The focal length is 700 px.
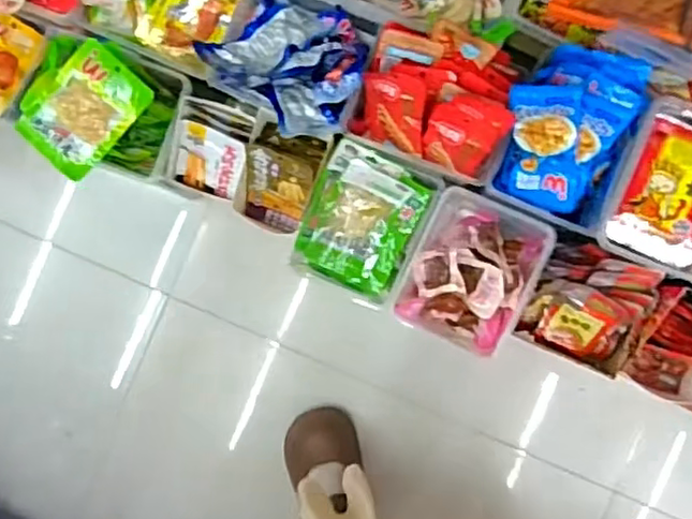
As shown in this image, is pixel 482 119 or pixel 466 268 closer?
pixel 482 119

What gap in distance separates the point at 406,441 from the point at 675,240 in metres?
0.556

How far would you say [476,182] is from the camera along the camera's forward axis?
86.2cm

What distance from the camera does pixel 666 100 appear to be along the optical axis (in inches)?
32.50

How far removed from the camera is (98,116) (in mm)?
875

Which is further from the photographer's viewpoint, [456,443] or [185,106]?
[456,443]

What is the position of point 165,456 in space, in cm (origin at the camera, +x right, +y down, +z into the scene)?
(-30.4, 33.2, 117.5)

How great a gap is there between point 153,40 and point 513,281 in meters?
0.575

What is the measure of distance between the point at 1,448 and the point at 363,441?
62.3 centimetres

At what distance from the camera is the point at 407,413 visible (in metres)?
1.189

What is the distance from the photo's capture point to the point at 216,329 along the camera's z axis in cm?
120.7

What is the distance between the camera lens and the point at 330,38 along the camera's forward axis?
88.0 centimetres

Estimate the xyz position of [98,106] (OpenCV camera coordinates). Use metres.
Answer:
(-0.311, -0.192, 0.874)

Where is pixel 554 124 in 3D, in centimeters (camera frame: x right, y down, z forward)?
(24.3, -15.7, 81.8)

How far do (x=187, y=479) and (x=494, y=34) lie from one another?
838 mm

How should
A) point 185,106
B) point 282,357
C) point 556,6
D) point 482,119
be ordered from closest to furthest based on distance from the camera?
point 556,6
point 482,119
point 185,106
point 282,357

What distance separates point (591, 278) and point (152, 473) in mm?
771

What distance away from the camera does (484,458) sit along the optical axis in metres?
1.182

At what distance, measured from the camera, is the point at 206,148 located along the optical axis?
94.4 cm

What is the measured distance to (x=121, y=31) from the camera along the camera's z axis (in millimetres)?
905

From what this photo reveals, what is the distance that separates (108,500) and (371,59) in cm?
83.4

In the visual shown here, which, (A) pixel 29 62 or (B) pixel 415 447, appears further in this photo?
(B) pixel 415 447

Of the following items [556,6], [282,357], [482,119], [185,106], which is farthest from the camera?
[282,357]
